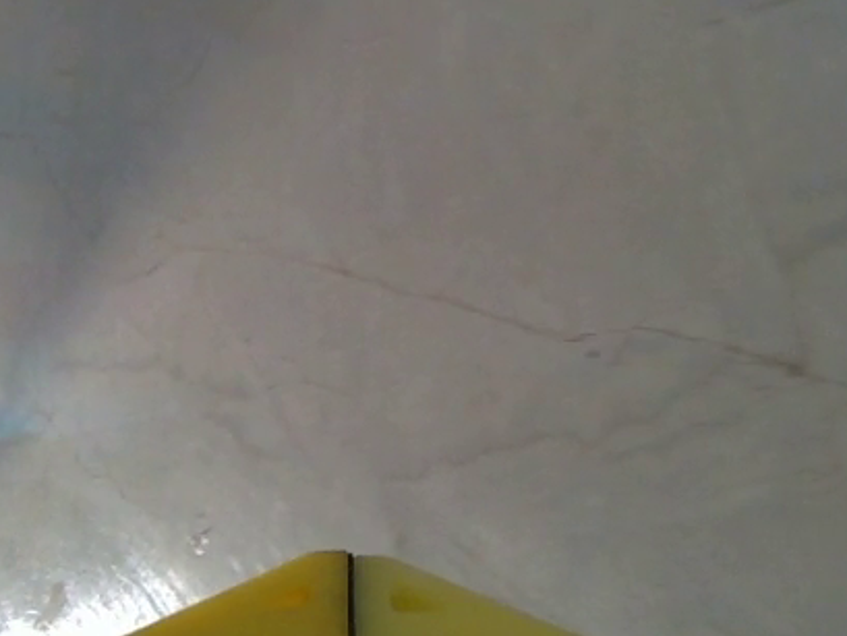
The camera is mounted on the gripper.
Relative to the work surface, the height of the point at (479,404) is 0.0 centimeters.
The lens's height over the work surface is 14.1 centimeters.
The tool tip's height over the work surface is 7.2 centimeters.
